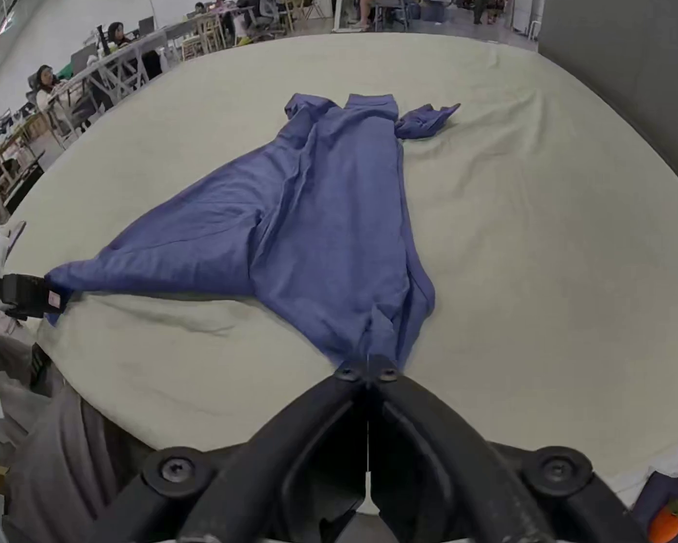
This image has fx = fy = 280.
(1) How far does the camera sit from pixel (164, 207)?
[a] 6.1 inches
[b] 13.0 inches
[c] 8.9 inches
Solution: [b]
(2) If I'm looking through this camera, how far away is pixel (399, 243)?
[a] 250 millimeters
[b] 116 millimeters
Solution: [a]
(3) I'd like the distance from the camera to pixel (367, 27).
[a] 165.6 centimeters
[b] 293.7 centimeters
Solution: [b]
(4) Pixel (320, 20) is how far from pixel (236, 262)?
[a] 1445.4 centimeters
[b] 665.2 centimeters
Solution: [b]
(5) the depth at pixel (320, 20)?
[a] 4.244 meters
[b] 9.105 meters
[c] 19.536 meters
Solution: [a]
